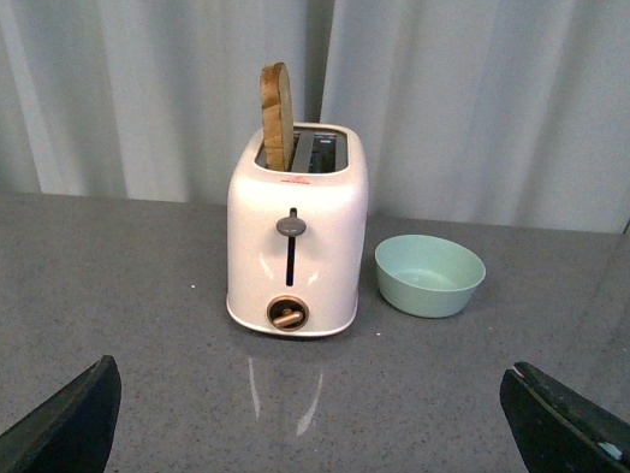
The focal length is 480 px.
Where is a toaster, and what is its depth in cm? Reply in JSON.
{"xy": [295, 220], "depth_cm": 38.9}
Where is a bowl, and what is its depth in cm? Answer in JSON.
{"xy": [428, 275], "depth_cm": 58.9}
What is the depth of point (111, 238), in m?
0.671
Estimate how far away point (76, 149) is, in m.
0.749
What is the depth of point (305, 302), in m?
0.443
